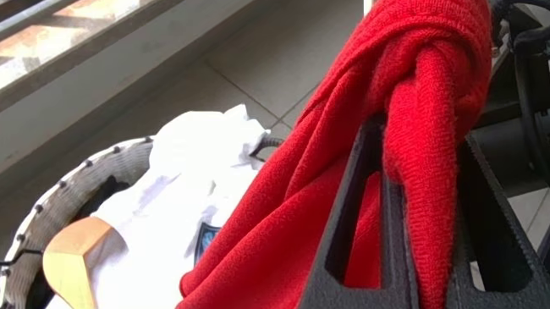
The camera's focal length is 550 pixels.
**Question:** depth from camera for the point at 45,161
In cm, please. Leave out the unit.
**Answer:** 109.7

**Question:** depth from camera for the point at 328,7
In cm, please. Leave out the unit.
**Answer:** 148.5

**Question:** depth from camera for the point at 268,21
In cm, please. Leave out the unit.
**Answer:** 141.5

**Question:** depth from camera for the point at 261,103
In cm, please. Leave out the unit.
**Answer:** 127.8

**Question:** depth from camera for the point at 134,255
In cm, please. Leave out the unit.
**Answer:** 71.9

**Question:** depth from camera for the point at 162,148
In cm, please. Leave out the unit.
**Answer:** 77.1

